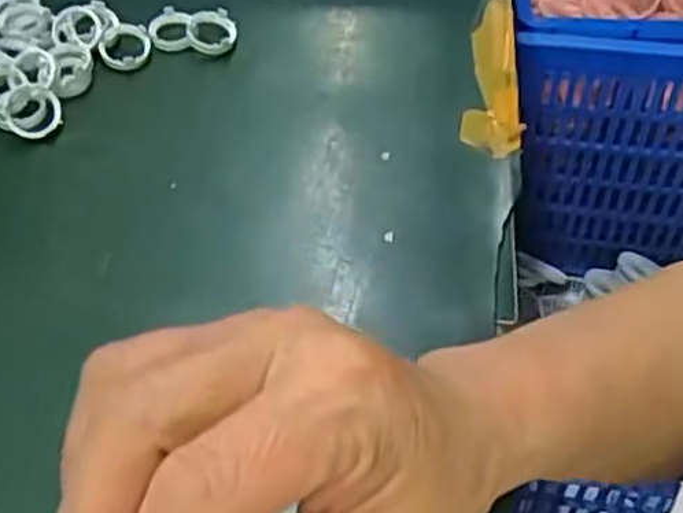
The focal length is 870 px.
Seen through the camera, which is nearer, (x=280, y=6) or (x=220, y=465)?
(x=220, y=465)

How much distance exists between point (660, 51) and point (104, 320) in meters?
0.795

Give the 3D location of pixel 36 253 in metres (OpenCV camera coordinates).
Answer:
(-0.138, -0.002, 0.393)

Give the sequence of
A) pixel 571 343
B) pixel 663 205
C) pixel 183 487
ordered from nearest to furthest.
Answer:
pixel 183 487
pixel 571 343
pixel 663 205

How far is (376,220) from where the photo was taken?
0.403 m

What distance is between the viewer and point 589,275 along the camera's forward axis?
121.8 cm

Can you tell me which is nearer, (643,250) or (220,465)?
(220,465)

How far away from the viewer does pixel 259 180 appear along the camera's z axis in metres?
0.424

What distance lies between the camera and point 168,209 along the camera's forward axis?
0.408m

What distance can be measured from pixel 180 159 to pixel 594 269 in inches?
35.74

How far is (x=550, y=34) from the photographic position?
3.197ft

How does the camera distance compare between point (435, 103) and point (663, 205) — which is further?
point (663, 205)

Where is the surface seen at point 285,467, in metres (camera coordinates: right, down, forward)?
(-0.011, 0.042, 0.177)

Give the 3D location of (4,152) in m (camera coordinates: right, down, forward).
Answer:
(-0.166, -0.051, 0.428)

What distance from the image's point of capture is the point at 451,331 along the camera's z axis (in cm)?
37.3

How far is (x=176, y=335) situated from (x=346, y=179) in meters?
0.224

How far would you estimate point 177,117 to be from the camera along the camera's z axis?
17.50 inches

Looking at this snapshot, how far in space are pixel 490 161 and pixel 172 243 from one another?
0.158 m

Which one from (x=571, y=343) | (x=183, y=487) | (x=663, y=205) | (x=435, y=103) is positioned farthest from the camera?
(x=663, y=205)

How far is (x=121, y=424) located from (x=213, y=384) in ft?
0.067

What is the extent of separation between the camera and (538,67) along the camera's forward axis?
102.3 cm

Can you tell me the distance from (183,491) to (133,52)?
0.346 metres

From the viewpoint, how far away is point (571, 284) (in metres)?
1.194
